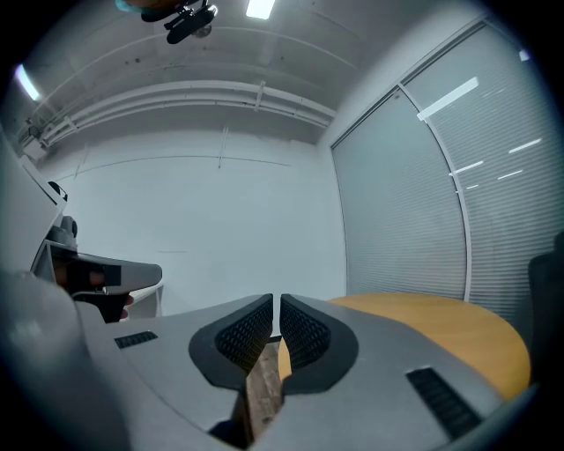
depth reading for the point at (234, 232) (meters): 1.22
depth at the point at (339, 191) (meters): 1.39
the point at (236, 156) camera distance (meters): 1.34
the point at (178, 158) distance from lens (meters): 1.13
